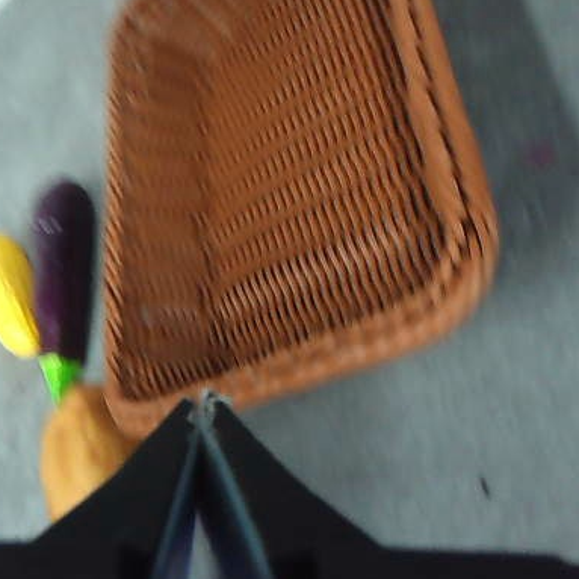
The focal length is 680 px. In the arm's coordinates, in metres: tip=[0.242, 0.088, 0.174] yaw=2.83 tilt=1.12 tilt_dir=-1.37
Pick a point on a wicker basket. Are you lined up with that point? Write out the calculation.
Wicker basket: pixel (303, 222)
Where the gripper would land, going straight down: (541, 531)
Error right in the picture ≈ -0.069 m
Error up in the picture ≈ 0.150 m
Picture right, in the arm's axes = (cos(yaw), sin(yaw)) = (cos(2.83), sin(2.83)) = (-0.952, 0.307)
Picture up, in the arm's axes = (-sin(yaw), cos(yaw)) = (-0.307, -0.952)
Move = error right * picture right + error up * picture up = -0.069 * (-0.952, 0.307) + 0.150 * (-0.307, -0.952) = (0.020, -0.164) m
New position = tip + move = (0.242, 0.088) + (0.020, -0.164) = (0.262, -0.076) m
Length of the move = sqrt(0.020^2 + (-0.164)^2) = 0.165 m
Lined up (within 0.02 m)? 0.165 >= 0.02, so no
